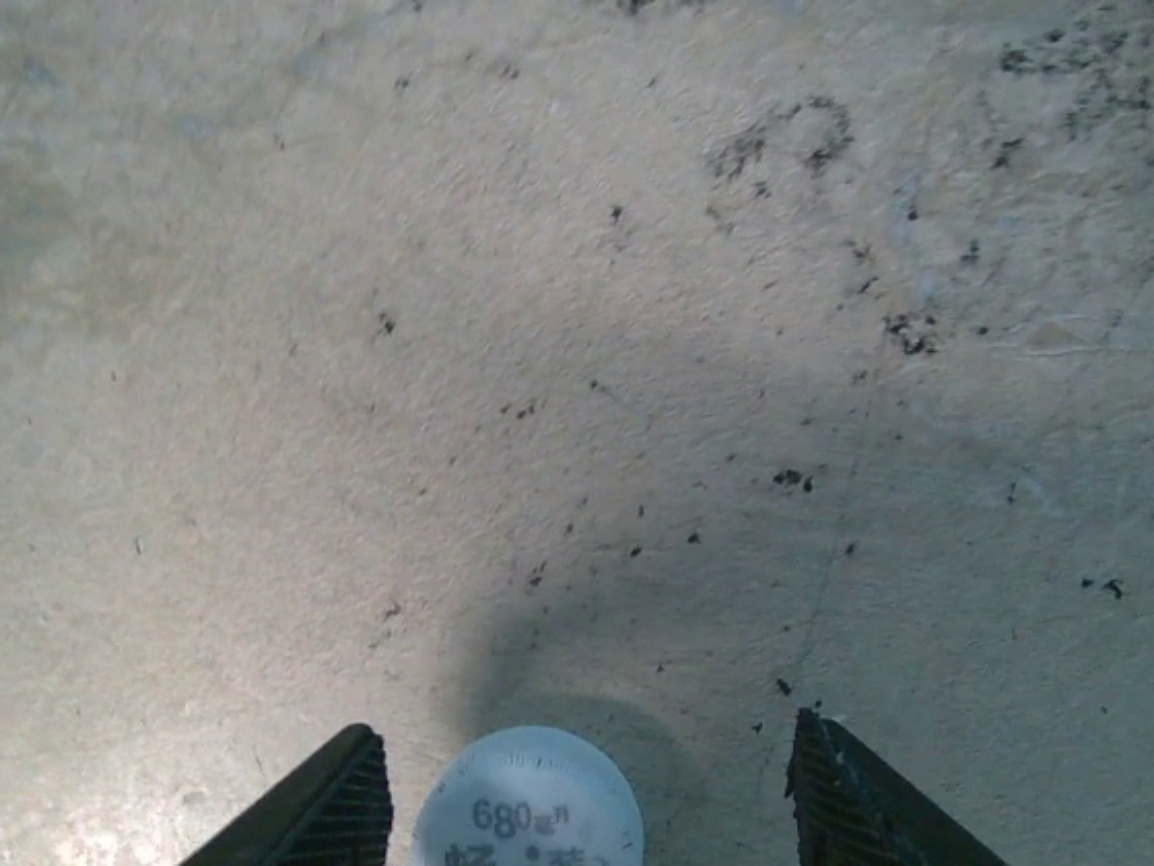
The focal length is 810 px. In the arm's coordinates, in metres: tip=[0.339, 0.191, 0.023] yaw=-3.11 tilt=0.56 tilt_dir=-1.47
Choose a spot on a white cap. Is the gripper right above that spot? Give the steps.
White cap: pixel (530, 850)
Where the gripper would land: (591, 756)
Error right in the image ≈ -0.007 m
Error up in the image ≈ -0.011 m
Image right, in the arm's axes = (cos(yaw), sin(yaw)) = (cos(-3.11), sin(-3.11)) = (-1.000, -0.032)
Image up, in the arm's axes = (-sin(yaw), cos(yaw)) = (0.032, -1.000)
Move = error right × image right + error up × image up = -0.007 × (-1.000, -0.032) + (-0.011) × (0.032, -1.000) = (0.007, 0.011) m
Target = tip + move = (0.339, 0.191) + (0.007, 0.011) = (0.346, 0.202) m
Distance to move = √(0.007² + 0.011²) = 0.013 m
Lined up (within 0.02 m)? 0.013 < 0.02, so yes
